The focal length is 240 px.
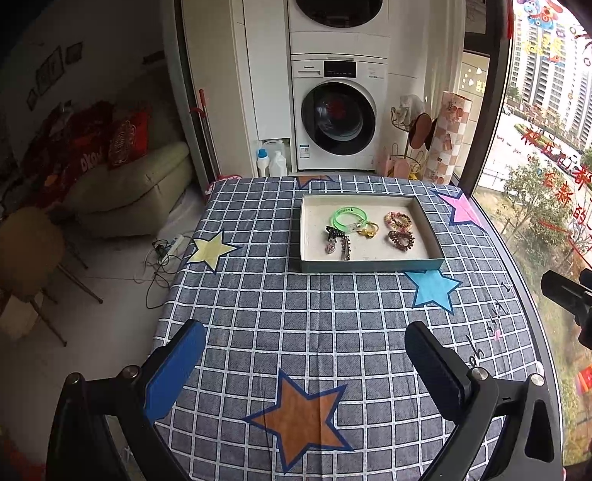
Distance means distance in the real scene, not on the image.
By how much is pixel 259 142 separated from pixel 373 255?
1394 mm

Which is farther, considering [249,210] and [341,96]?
[341,96]

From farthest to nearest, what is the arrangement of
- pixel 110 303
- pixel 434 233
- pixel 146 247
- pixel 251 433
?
pixel 146 247, pixel 110 303, pixel 434 233, pixel 251 433

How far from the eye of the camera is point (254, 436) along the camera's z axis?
0.25 metres

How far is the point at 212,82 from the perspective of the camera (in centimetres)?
99.0

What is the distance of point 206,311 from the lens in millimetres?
400

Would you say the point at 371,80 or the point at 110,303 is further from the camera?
the point at 371,80

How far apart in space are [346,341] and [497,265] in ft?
1.37

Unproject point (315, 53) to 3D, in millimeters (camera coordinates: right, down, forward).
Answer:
(106, -1116, 1090)

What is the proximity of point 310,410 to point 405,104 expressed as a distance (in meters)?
1.55

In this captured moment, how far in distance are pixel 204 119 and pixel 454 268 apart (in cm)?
127.0

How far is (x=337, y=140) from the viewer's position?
142.9cm

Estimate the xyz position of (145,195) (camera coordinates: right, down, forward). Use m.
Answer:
(-0.770, -0.240, 1.036)

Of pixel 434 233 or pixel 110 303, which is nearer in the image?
pixel 434 233

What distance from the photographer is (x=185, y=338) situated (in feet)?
0.30

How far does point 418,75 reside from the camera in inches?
45.76

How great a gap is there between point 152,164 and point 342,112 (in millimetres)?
1116

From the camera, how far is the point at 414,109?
117.2 cm

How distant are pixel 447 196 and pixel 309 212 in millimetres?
423

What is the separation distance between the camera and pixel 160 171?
1.06m

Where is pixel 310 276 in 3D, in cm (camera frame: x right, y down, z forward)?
(2.7, 6.6, 44.3)

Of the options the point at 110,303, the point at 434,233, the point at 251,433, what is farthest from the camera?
the point at 110,303

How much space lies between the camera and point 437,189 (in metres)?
0.62
